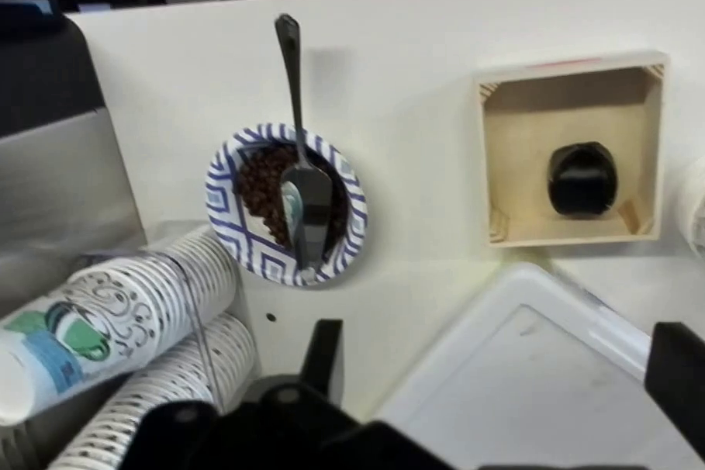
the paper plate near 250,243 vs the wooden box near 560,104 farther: the paper plate
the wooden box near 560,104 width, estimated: 13.2 cm
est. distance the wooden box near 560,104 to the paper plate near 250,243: 29.9 cm
